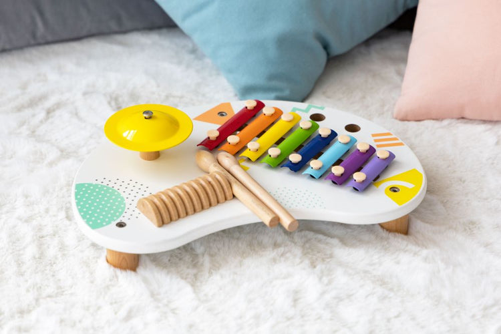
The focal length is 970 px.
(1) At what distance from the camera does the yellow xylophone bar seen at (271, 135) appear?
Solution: Approximately 49.4 in.
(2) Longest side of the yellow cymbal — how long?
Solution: Approximately 4.2 in.
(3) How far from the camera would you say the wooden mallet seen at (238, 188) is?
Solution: Approximately 45.4 in.
